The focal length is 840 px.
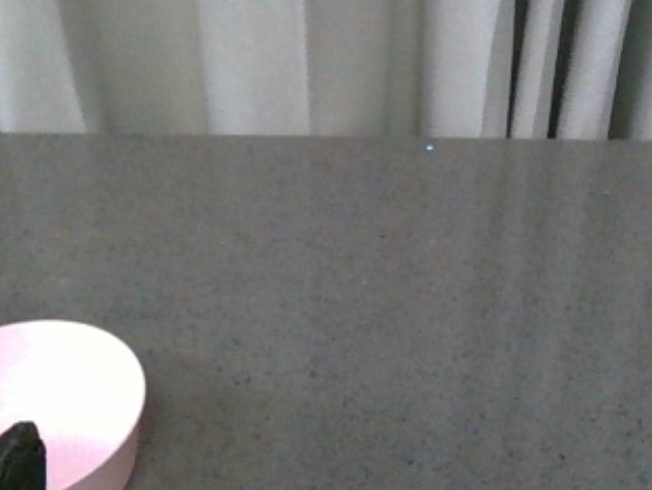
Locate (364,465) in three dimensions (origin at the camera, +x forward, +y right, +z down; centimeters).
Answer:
(39.8, 1.9, 10.5)

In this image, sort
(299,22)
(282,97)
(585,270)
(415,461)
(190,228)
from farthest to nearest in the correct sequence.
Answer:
(282,97) → (299,22) → (190,228) → (585,270) → (415,461)

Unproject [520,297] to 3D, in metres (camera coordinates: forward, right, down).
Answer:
(0.511, 0.119, 0.032)

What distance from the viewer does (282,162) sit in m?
0.663

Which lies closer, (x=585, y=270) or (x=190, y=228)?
(x=585, y=270)

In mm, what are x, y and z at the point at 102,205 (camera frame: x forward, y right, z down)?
(604, -161, -29)

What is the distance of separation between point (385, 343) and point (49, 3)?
1.261 feet

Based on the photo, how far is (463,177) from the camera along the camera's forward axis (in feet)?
2.114

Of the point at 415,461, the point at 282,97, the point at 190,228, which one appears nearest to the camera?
the point at 415,461

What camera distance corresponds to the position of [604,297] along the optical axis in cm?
51.2

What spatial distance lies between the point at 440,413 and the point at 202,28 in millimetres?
385

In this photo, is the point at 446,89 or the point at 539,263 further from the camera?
the point at 446,89

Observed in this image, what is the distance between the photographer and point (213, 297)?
1.674 ft

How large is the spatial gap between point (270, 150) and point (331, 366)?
27.0 cm

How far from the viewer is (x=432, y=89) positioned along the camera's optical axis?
69.5cm

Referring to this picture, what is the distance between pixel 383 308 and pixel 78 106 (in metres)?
0.346

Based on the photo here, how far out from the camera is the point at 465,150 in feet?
2.243

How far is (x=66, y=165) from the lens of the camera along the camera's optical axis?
0.657 meters

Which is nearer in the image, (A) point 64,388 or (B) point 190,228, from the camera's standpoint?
(A) point 64,388

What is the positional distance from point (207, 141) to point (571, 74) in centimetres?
30.0

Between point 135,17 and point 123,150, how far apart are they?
10.8 cm

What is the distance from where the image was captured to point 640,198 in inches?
24.27

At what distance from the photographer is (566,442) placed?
411 millimetres
